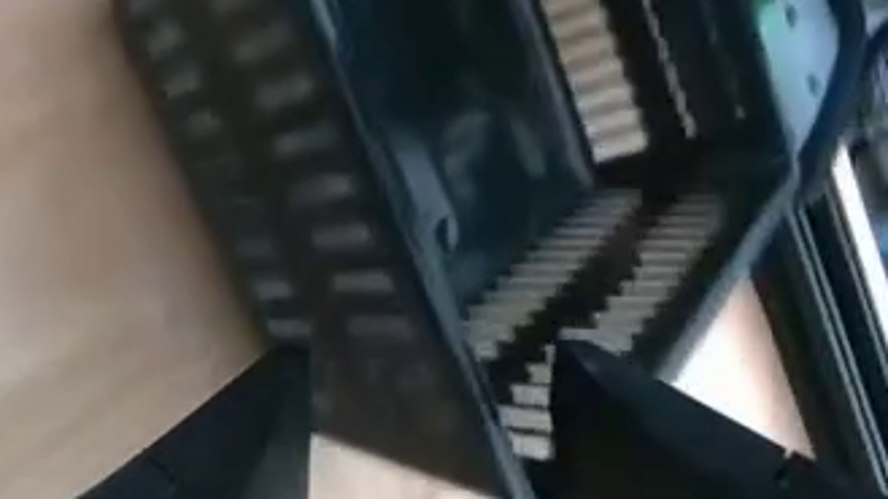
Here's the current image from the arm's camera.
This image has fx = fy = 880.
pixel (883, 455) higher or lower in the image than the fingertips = lower
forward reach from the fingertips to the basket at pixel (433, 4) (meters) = 0.127
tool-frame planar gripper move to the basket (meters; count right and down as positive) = (0.011, -0.031)
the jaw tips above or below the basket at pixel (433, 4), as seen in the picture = below
